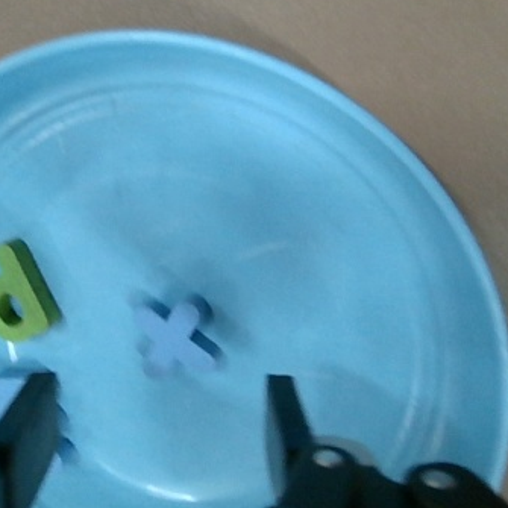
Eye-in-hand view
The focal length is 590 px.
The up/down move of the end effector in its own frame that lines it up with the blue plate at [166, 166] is 0.07 m up.
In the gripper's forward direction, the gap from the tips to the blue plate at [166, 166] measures 0.02 m.
